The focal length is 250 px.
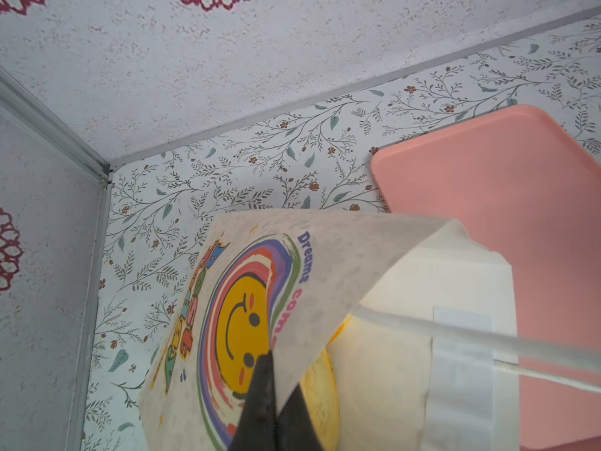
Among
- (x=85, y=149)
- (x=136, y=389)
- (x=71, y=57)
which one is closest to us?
(x=136, y=389)

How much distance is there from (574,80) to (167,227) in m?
0.704

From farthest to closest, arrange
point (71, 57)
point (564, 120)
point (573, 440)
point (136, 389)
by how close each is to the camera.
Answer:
point (564, 120) > point (71, 57) > point (136, 389) > point (573, 440)

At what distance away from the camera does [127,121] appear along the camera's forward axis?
1.529ft

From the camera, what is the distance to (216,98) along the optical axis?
1.577 ft

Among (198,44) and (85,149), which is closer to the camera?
(198,44)

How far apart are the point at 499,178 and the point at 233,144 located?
0.433m

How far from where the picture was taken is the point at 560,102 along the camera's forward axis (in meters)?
0.440

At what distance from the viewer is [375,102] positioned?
19.14 inches

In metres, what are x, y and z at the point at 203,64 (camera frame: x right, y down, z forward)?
(-0.170, -0.263, 0.424)

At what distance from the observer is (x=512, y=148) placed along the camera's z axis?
0.411 meters

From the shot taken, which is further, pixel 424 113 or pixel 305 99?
pixel 305 99

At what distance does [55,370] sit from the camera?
0.355 metres

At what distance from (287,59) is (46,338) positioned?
23.18 inches

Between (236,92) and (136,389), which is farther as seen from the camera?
(236,92)

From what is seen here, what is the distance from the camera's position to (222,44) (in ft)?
1.338

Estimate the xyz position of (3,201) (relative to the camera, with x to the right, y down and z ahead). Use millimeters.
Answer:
(-444, -34, 332)

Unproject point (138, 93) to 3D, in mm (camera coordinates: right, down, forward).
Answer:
(-294, -224, 430)

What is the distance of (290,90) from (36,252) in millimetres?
522

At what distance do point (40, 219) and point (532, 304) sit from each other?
71.6 centimetres

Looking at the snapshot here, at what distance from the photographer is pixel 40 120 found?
390 mm

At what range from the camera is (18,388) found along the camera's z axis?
0.999 feet

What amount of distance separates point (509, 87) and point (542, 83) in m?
0.045
